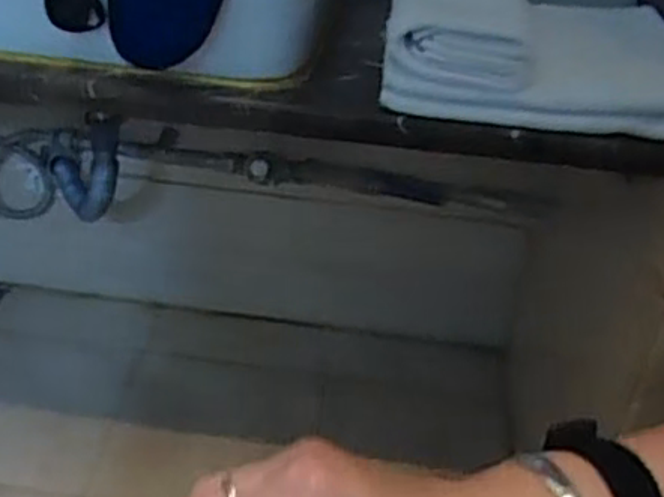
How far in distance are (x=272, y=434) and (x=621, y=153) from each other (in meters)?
0.87

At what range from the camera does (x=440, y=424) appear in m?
1.55

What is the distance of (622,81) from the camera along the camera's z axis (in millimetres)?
715

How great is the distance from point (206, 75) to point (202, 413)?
2.481 ft

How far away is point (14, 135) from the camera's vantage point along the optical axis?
1352 millimetres

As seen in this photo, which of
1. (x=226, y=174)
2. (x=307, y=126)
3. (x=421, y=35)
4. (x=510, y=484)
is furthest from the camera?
(x=226, y=174)

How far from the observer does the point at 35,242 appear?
4.847 ft

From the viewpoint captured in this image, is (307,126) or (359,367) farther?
(359,367)

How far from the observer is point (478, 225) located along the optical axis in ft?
4.47

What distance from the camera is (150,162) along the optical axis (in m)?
1.33

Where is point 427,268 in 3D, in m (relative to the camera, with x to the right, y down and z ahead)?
(0.150, 0.030, 1.430)

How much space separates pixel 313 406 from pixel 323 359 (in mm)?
79

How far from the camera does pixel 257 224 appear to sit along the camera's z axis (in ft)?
4.54

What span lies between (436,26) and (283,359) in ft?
2.87

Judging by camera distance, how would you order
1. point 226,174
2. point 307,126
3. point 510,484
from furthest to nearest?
point 226,174
point 307,126
point 510,484

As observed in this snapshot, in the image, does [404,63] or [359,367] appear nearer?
[404,63]

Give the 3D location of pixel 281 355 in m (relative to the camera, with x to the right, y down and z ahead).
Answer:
(-0.084, 0.175, 1.487)

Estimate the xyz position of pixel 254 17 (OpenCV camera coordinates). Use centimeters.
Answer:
(-6.5, -19.3, 73.8)

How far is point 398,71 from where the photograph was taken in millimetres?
726

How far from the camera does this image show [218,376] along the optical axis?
1.43 metres

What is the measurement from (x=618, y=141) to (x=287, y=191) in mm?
654

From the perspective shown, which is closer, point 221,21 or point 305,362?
point 221,21

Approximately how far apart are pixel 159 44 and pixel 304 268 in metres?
0.74
